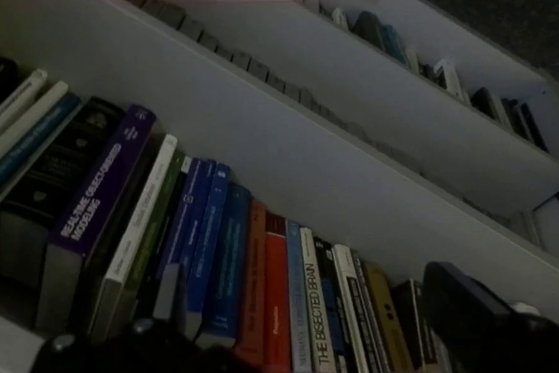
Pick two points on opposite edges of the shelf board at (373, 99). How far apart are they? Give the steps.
Actual size ~ 12.5 cm
Endpoints: (359, 123), (397, 62)
Size in pixels = sqrt((397 - 359)**2 + (123 - 62)**2) = 72 px
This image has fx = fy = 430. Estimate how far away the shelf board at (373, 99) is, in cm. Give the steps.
Distance from the camera = focal length * actual size / size in pixels = 430 * 12.5 / 72 = 74.7 cm
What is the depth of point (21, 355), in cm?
22.2
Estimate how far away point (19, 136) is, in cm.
50.0
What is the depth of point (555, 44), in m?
1.067
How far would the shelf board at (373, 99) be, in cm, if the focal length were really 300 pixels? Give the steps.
Distance from the camera = focal length * actual size / size in pixels = 300 * 12.5 / 72 = 52.1 cm
